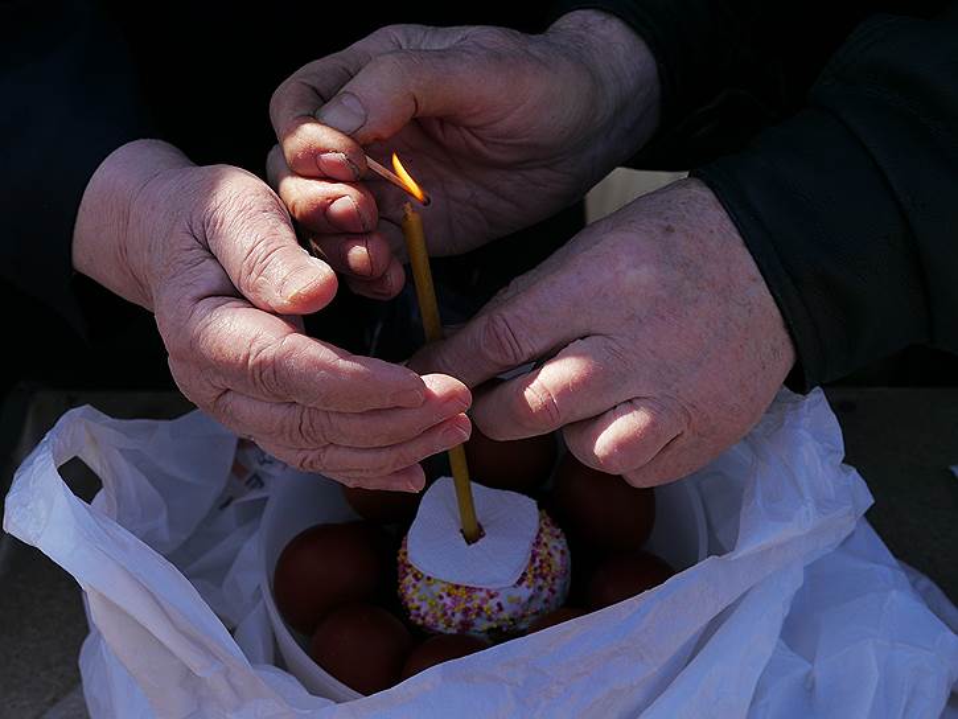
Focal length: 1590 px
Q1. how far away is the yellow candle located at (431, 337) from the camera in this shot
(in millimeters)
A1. 610mm

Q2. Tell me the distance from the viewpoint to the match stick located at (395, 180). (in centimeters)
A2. 56.0cm

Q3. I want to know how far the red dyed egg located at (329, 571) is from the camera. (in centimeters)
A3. 66.3cm

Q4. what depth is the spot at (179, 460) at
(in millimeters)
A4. 728mm

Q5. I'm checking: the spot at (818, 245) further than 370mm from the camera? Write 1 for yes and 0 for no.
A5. 1

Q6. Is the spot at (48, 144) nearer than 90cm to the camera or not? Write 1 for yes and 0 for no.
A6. 1

